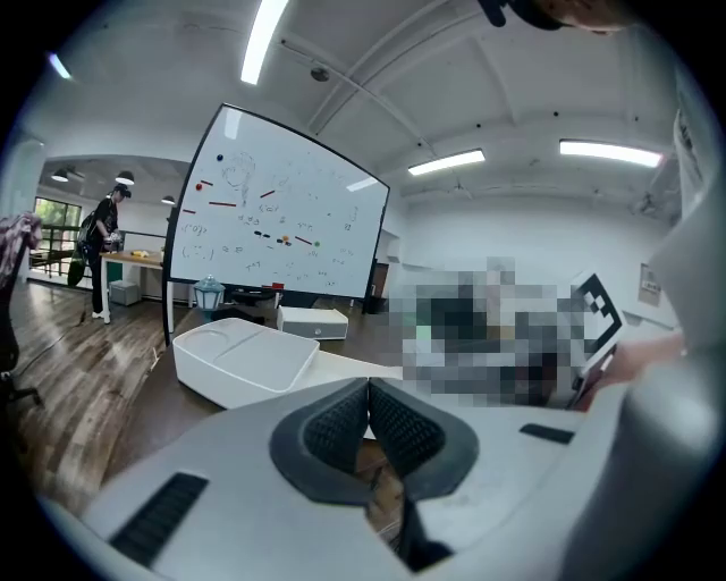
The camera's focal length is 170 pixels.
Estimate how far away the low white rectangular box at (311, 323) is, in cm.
62.7
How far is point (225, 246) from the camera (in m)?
0.667
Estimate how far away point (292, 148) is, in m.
0.728
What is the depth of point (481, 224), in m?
2.862
